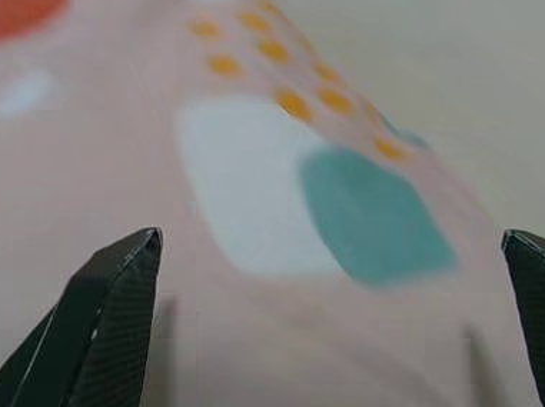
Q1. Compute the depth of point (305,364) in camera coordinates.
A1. 13.3 cm

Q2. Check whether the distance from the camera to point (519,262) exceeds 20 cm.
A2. no

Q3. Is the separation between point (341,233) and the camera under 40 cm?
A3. yes

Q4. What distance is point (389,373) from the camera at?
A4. 13.4 cm

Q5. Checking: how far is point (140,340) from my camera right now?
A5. 9.8 cm

